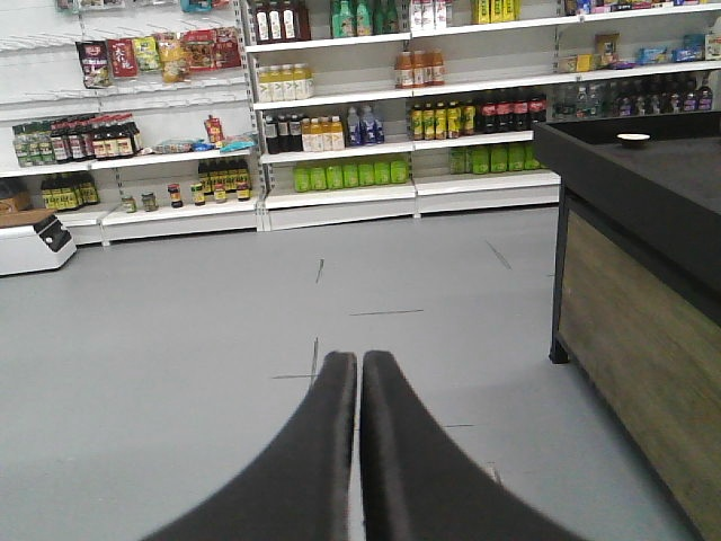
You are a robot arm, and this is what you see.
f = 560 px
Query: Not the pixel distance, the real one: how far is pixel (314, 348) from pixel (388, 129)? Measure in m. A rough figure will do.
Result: 1.92 m
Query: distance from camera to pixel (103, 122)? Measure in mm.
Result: 3265 mm
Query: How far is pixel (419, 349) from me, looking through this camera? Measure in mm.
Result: 1909 mm
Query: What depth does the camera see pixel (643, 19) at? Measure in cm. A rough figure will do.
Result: 328 cm
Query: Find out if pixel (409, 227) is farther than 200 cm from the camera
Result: yes
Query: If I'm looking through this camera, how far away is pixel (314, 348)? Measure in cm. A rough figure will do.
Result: 198 cm
